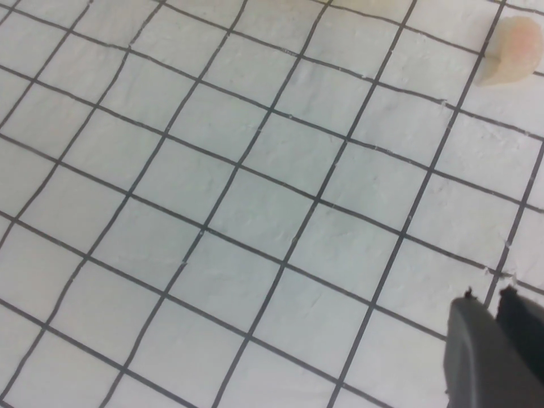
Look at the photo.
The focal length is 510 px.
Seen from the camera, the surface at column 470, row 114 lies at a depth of 11.3 inches.
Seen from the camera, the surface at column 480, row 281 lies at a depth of 9.9 inches.
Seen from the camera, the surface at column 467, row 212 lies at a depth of 10.4 inches.
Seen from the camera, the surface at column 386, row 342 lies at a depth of 9.6 inches.
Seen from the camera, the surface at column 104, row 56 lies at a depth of 13.0 inches.
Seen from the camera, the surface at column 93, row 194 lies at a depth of 11.6 inches.
